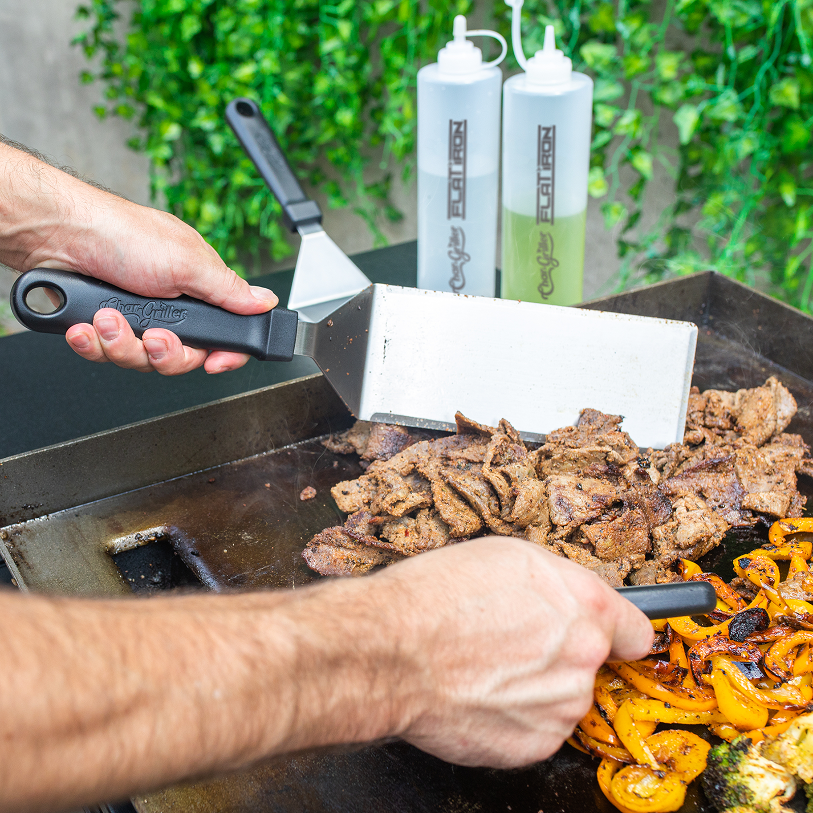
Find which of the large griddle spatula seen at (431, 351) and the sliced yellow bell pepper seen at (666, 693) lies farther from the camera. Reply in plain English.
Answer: In this photo, of the large griddle spatula seen at (431, 351) and the sliced yellow bell pepper seen at (666, 693), the more distant one is the large griddle spatula.
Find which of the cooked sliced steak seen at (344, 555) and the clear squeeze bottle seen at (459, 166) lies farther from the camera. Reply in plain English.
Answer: In this photo, of the cooked sliced steak seen at (344, 555) and the clear squeeze bottle seen at (459, 166), the more distant one is the clear squeeze bottle.
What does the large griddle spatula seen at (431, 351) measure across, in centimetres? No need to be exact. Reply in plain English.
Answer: The estimated width of the large griddle spatula seen at (431, 351) is 8 cm.
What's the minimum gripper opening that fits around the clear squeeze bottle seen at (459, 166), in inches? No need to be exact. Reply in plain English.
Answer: Edge to edge, the clear squeeze bottle seen at (459, 166) spans 2 in.
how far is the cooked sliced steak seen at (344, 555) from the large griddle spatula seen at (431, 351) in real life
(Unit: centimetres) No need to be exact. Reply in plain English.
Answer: A string stretched from the large griddle spatula seen at (431, 351) to the cooked sliced steak seen at (344, 555) would measure 15 cm.
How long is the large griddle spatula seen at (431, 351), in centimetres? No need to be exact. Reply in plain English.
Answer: A ruler laid along the large griddle spatula seen at (431, 351) would read about 44 cm.
